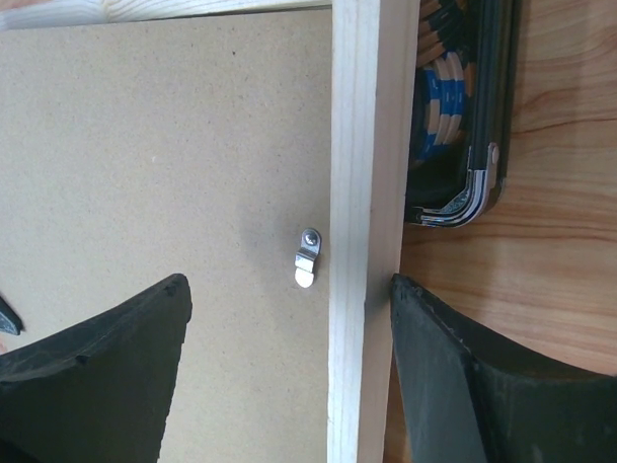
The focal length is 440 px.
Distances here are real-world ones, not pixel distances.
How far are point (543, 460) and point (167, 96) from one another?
17.1 centimetres

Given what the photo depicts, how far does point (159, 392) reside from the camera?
0.118 metres

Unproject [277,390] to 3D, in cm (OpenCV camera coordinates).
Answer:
(-1.4, 7.2, 19.5)

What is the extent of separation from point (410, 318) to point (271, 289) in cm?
7.7

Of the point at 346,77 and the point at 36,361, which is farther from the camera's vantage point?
the point at 346,77

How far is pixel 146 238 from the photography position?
209mm

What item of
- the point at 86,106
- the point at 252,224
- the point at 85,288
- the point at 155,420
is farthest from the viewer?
the point at 85,288

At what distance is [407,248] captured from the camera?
0.632 ft

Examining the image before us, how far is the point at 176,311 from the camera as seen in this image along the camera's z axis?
0.136 m

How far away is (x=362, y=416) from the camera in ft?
0.525

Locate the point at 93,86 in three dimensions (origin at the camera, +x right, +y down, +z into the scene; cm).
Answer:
(-9.7, -6.6, 19.5)

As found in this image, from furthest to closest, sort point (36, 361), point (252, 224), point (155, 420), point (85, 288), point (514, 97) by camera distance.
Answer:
point (85, 288), point (252, 224), point (514, 97), point (155, 420), point (36, 361)

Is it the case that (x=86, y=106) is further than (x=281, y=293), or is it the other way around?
(x=86, y=106)

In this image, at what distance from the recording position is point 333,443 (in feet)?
0.568

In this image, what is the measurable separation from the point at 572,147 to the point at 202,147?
0.440 ft

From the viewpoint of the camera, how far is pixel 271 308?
0.594 feet

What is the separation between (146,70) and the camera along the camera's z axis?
17.7 centimetres

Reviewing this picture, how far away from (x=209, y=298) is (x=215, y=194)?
0.167 ft

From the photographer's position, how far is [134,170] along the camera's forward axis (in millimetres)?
199

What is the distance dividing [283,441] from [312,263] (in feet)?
0.326

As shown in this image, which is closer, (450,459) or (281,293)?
(450,459)

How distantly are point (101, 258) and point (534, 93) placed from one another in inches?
8.50

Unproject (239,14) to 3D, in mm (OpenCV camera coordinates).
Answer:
(-24, -75, 150)
